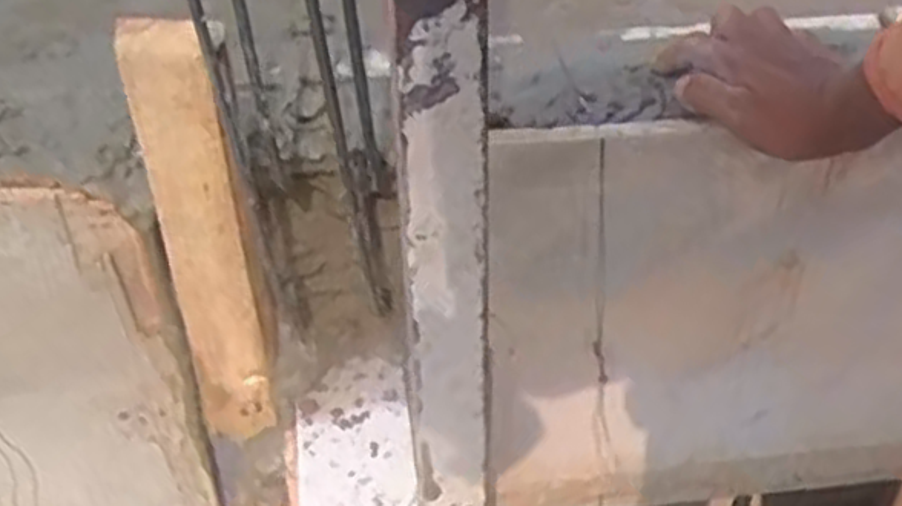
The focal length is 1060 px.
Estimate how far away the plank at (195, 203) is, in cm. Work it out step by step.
Opposite edges: (152, 17), (256, 433)
Actual size ≈ 27.5 cm
Size in the image = √((256 − 152)² + (433 − 17)²) = 429 px
Depth = focal length × actual size / size in the image = 1060 × 27.5 / 429 = 67.9 cm
